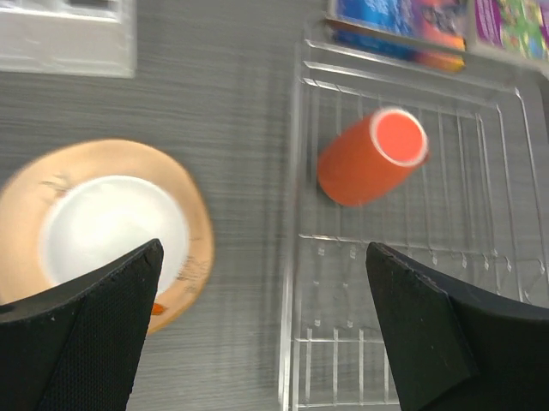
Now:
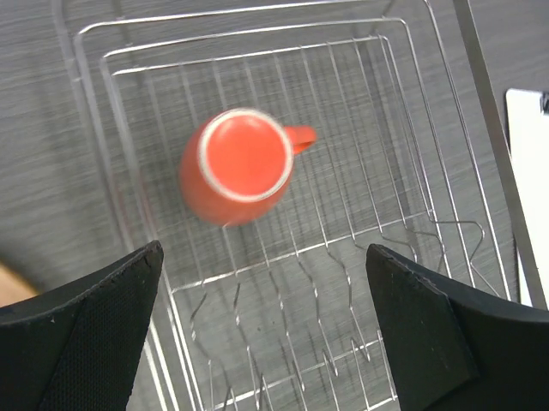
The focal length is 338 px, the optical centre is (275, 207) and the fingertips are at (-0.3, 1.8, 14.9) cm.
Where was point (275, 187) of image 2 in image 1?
[412, 161]
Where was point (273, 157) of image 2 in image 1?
[414, 141]
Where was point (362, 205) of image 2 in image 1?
[435, 233]
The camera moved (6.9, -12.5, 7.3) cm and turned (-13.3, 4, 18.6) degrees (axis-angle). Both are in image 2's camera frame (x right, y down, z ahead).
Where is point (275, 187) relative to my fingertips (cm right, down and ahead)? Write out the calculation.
Same point in image 1: (412, 161)
Lens distortion: small
Corrected for the turn = (412, 161) rotated by (13.3, -4, -18.6) degrees = (359, 40)
Parallax in y = 40 - 187 = -147 px
Pixels from centre = 40 - 207 = -167 px
Depth = (focal length · move down - pixels from centre · move ahead) / parallax = (338 · (-12.5) - (-167) · 7.3) / (-147) = (-4225 - (-1219.1)) / (-147) = -3005.9 / (-147) = 20.4 cm
Right of the camera = (x - centre x) · depth / focal length = (275 - 275) · 20.4 / 338 = 0.0 cm
Down from the camera = (y - centre y) · depth / focal length = (187 - 207) · 20.4 / 338 = -1.2 cm
From the fingertips = (right, down, depth) - fingertips = (0.0, -1.2, 20.4) - (-0.3, 1.8, 14.9) = (0.3, -3.0, 5.5) cm
Would closing now pinch that exact spot? no
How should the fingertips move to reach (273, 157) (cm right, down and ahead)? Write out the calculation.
Same point in image 1: (414, 141)
Lens distortion: small
Corrected for the turn = (414, 141) rotated by (13.3, -4, -18.6) degrees = (356, 17)
Parallax in y = 17 - 157 = -140 px
Pixels from centre = 17 - 207 = -190 px
Depth = (focal length · move down - pixels from centre · move ahead) / parallax = (338 · (-12.5) - (-190) · 7.3) / (-140) = (-4225 - (-1387)) / (-140) = -2838 / (-140) = 20.3 cm
Right of the camera = (x - centre x) · depth / focal length = (273 - 275) · 20.3 / 338 = -0.1 cm
Down from the camera = (y - centre y) · depth / focal length = (157 - 207) · 20.3 / 338 = -3.0 cm
From the fingertips = (right, down, depth) - fingertips = (-0.1, -3.0, 20.3) - (-0.3, 1.8, 14.9) = (0.2, -4.8, 5.4) cm
Would closing now pinch that exact spot? no
